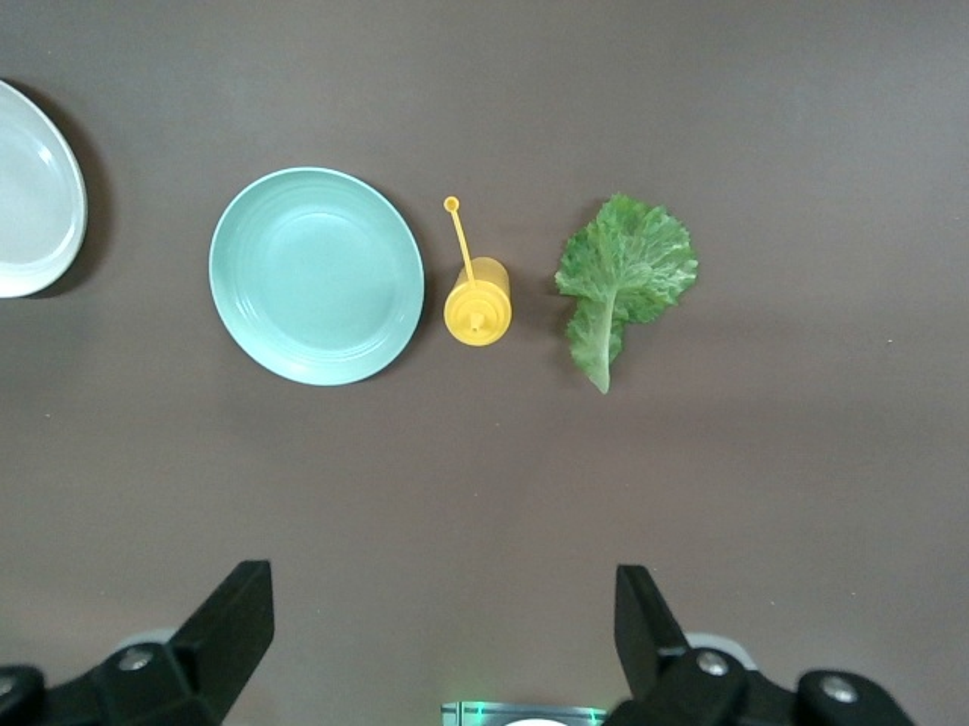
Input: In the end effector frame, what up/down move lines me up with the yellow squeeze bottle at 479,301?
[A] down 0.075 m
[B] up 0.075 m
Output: B
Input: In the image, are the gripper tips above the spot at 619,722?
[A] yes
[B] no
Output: A
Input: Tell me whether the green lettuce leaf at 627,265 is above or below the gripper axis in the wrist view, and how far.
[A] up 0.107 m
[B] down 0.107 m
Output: A
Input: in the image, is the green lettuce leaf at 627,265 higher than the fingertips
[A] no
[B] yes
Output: B
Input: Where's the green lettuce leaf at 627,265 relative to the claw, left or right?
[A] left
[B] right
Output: B
